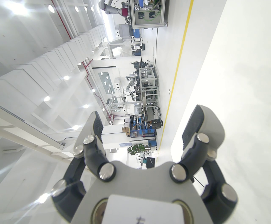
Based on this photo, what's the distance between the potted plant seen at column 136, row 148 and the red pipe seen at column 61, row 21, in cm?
~724.3 centimetres.
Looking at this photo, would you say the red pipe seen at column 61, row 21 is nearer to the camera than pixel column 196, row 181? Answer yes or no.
No.
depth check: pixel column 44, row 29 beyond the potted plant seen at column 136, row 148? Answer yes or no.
No.
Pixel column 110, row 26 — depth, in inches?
~233.2 inches.
